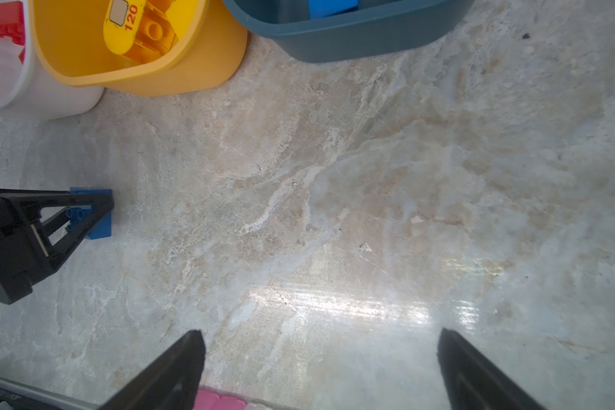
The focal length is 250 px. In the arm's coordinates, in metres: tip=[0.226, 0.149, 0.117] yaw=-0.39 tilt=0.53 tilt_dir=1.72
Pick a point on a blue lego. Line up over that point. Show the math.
Blue lego: pixel (76, 213)
Going straight down, the gripper lands at: (359, 268)
Offset right in the picture: about -0.286 m
Offset up in the picture: about 0.037 m
Picture right, in the arm's axes = (cos(yaw), sin(yaw)) = (cos(-0.39), sin(-0.39)) = (0.925, -0.380)
Picture up, in the arm's axes = (-sin(yaw), cos(yaw)) = (0.380, 0.925)
Move = offset right * picture right + offset up * picture up = -0.286 * (0.925, -0.380) + 0.037 * (0.380, 0.925) = (-0.250, 0.143) m
Goal = tip + move = (0.226, 0.149) + (-0.250, 0.143) = (-0.024, 0.292) m
Distance to move = sqrt((-0.250)^2 + 0.143^2) = 0.288 m
Already lined up (within 0.02 m)? 0.288 >= 0.02, so no
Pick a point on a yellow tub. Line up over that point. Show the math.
Yellow tub: pixel (69, 3)
Going straight down, the gripper lands at: (359, 268)
Offset right in the picture: about -0.233 m
Offset up in the picture: about 0.205 m
Picture right, in the arm's axes = (cos(yaw), sin(yaw)) = (cos(-0.39), sin(-0.39)) = (0.925, -0.380)
Picture up, in the arm's axes = (-sin(yaw), cos(yaw)) = (0.380, 0.925)
Move = offset right * picture right + offset up * picture up = -0.233 * (0.925, -0.380) + 0.205 * (0.380, 0.925) = (-0.138, 0.278) m
Goal = tip + move = (0.226, 0.149) + (-0.138, 0.278) = (0.088, 0.427) m
Distance to move = sqrt((-0.138)^2 + 0.278^2) = 0.310 m
Already lined up (within 0.02 m)? 0.310 >= 0.02, so no
